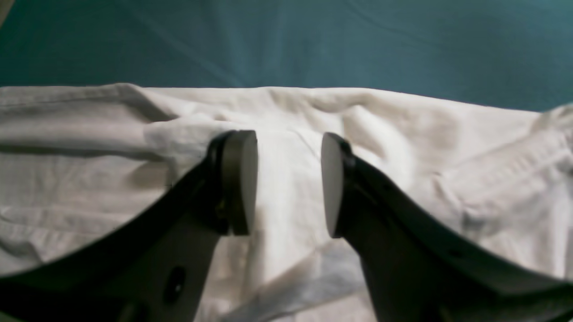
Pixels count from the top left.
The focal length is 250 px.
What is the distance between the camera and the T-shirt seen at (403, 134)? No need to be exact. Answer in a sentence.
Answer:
The camera sees the T-shirt seen at (403, 134) at a depth of 18 centimetres.
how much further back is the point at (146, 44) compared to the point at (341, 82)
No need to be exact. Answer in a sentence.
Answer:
The depth of the point at (146, 44) exceeds that of the point at (341, 82) by 8 centimetres.
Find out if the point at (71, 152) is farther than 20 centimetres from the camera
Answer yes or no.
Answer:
Yes
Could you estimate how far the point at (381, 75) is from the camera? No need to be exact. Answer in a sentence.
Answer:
From where the picture was taken, the point at (381, 75) is about 21 centimetres away.
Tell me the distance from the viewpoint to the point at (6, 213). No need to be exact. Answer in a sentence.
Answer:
The scene depth at the point at (6, 213) is 27 centimetres.
